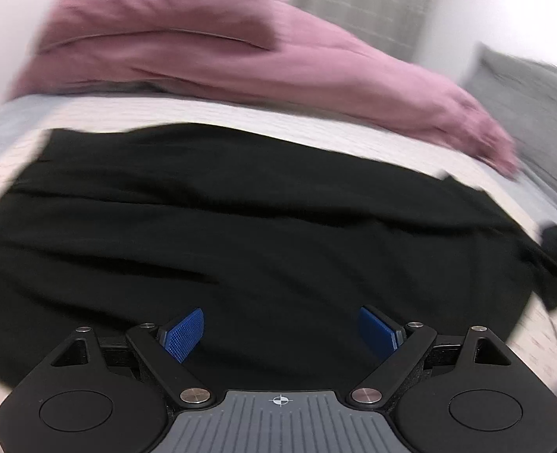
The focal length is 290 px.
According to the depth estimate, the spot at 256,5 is 53 centimeters from the camera.
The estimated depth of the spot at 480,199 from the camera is 55 centimeters.
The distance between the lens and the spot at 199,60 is 56 centimeters.
